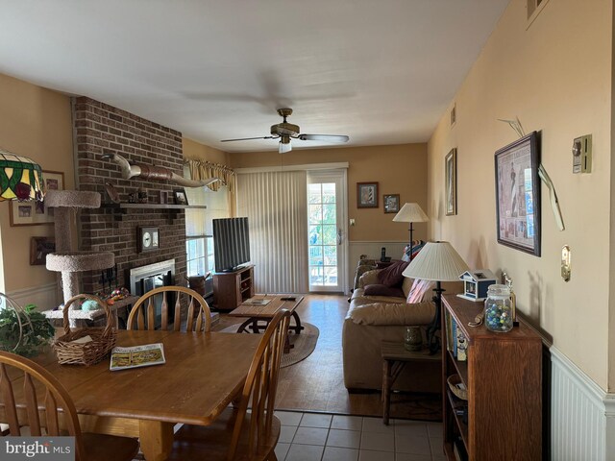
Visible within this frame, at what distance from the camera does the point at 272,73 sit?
9.61 feet

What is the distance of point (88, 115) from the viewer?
348 centimetres

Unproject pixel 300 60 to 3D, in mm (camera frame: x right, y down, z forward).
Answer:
(-51, -1192, 2721)

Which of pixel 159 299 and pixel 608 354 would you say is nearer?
pixel 608 354

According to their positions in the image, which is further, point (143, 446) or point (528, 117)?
point (528, 117)

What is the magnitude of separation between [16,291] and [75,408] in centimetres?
227

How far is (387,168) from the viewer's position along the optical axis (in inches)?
246

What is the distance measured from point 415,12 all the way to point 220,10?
3.41 ft

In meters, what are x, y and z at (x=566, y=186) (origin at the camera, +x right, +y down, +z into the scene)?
(0.97, -0.16, 1.44)

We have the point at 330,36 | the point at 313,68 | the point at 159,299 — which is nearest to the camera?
the point at 330,36

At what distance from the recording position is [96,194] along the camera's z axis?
9.57ft

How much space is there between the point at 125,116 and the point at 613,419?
430 centimetres

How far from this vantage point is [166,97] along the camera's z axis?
3.48 meters

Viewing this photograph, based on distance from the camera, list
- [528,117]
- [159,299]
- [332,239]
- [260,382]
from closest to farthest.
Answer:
[260,382]
[528,117]
[159,299]
[332,239]

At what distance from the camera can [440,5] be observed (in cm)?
202

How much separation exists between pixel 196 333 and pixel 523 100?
2.05 metres

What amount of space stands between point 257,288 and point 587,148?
5.88 metres

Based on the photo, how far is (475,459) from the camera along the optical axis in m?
1.54

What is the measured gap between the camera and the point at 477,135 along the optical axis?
282cm

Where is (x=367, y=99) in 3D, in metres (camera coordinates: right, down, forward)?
(0.57, -1.24, 3.67)

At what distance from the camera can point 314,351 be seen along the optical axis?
12.7 feet

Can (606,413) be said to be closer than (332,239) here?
Yes

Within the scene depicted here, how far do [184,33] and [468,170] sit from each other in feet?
7.52
